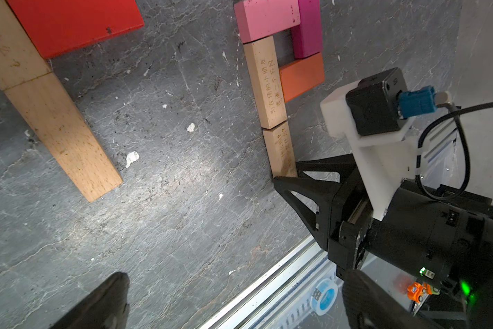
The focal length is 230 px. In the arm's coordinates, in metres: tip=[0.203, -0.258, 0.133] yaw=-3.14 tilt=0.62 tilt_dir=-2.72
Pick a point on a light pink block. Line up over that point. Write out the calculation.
Light pink block: pixel (267, 14)
Where the gripper would land: (158, 191)
Offset right in the picture ≈ 0.095 m
Offset up in the picture ≈ 0.136 m
Picture right, in the arm's axes = (cos(yaw), sin(yaw)) = (cos(-3.14), sin(-3.14)) = (-1.000, -0.002)
Picture up, in the arm's axes = (-sin(yaw), cos(yaw)) = (0.002, -1.000)
Move = offset right × picture right + offset up × picture up = 0.095 × (-1.000, -0.002) + 0.136 × (0.002, -1.000) = (-0.095, -0.136) m
Goal = tip + move = (0.203, -0.258) + (-0.095, -0.136) = (0.108, -0.394) m
Length of the move = √((-0.095)² + (-0.136)²) = 0.166 m
Already lined up (within 0.02 m)? 0.166 ≥ 0.02, so no
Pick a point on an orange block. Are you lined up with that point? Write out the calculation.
Orange block: pixel (301, 75)
Where the gripper would land: (158, 191)
Offset right in the picture ≈ 0.144 m
Offset up in the picture ≈ 0.093 m
Picture right, in the arm's axes = (cos(yaw), sin(yaw)) = (cos(-3.14), sin(-3.14)) = (-1.000, -0.002)
Picture up, in the arm's axes = (-sin(yaw), cos(yaw)) = (0.002, -1.000)
Move = offset right × picture right + offset up × picture up = 0.144 × (-1.000, -0.002) + 0.093 × (0.002, -1.000) = (-0.144, -0.093) m
Goal = tip + move = (0.203, -0.258) + (-0.144, -0.093) = (0.059, -0.351) m
Length of the move = √((-0.144)² + (-0.093)²) = 0.171 m
Lined up (within 0.02 m)? 0.171 ≥ 0.02, so no
